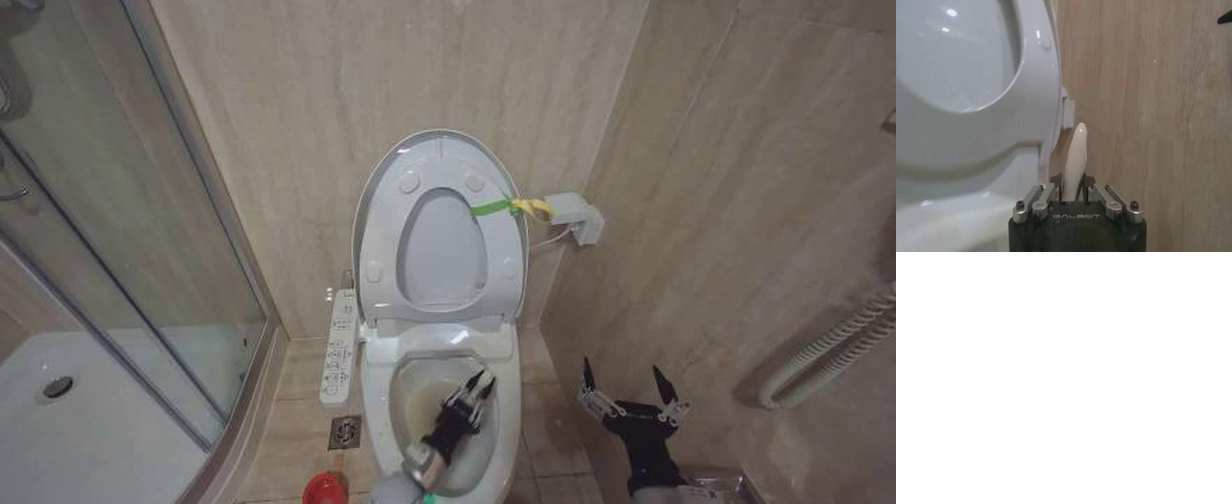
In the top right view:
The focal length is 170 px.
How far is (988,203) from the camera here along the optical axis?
0.299 m

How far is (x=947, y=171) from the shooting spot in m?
0.267

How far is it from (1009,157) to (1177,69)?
47.8cm

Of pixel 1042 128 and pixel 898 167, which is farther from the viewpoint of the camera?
pixel 1042 128

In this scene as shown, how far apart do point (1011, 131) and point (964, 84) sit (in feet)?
0.366

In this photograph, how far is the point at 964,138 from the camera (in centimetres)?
26.4

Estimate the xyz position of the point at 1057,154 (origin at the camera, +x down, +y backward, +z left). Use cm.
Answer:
(9.8, -80.8, 4.0)

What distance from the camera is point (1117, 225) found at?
113mm

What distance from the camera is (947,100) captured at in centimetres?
30.2

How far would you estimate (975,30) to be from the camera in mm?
340

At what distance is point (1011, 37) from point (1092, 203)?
315 mm

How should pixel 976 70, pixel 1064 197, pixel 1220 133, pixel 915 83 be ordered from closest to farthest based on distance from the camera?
pixel 1064 197, pixel 915 83, pixel 976 70, pixel 1220 133

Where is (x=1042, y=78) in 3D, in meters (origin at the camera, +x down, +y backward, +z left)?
(-0.074, -0.347, 0.048)

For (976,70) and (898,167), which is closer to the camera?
(898,167)

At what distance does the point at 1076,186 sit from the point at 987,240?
0.176m

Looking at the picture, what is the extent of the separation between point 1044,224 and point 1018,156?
237mm

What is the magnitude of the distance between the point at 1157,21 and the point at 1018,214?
0.589 meters

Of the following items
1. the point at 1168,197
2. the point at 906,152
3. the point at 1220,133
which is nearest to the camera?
the point at 906,152

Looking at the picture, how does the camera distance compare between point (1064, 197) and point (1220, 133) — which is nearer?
point (1064, 197)

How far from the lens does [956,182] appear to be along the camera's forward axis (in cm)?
28.4

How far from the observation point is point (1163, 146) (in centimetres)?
49.6

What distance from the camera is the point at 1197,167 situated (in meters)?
0.436

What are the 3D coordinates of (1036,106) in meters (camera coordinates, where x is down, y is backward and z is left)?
(-0.031, -0.342, 0.058)
